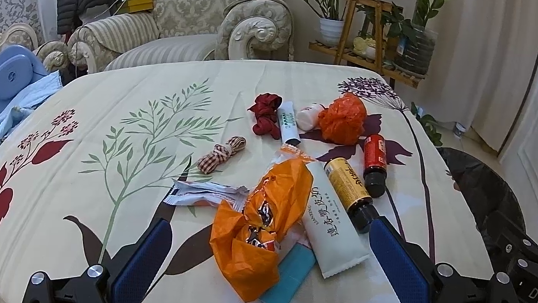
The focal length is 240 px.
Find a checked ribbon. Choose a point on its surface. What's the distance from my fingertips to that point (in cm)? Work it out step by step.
Where the fingertips would meet: at (270, 215), depth ≈ 13.1 cm
Checked ribbon: at (222, 155), depth ≈ 23.1 cm
Ahead = object depth − fingertip depth = 23.1 − 13.1 = 10.0 cm
Right of the fingertips ≈ -4.7 cm
Down from the fingertips ≈ -3.3 cm
Total distance = √(ahead² + right² + down²) = √(10.0² + (-4.7)² + (-3.3)²) = 11.5 cm
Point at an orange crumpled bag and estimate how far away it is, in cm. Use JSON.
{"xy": [343, 119], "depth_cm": 24.7}
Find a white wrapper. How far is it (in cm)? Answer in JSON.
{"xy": [204, 194], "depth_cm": 19.1}
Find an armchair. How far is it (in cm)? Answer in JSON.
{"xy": [200, 14], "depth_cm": 138.9}
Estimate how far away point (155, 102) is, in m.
0.34
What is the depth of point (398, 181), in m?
0.21
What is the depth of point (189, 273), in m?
0.15
